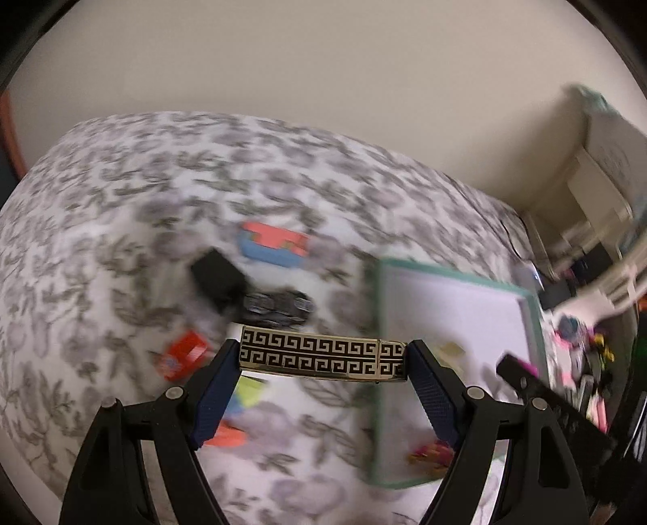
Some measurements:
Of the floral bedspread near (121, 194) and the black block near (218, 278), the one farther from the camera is the floral bedspread.
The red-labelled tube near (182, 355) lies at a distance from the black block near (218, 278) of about 76mm.
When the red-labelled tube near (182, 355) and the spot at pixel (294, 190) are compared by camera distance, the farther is the spot at pixel (294, 190).
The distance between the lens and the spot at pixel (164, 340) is 196mm.
